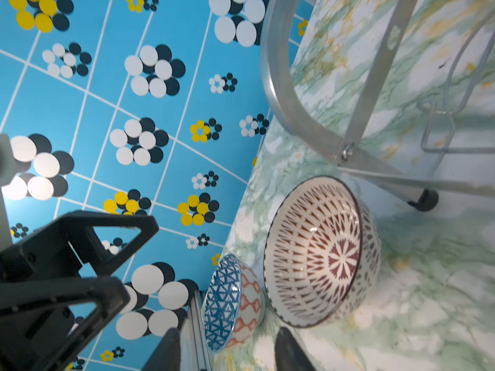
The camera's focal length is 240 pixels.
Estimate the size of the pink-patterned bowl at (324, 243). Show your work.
Actual span ≈ 11.1 cm
Edges: (302, 183), (336, 319)
Span in the image = √((336 − 302)² + (319 − 183)²) = 140 px
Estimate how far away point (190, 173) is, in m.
0.562
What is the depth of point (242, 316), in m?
0.267
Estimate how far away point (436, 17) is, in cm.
20.9
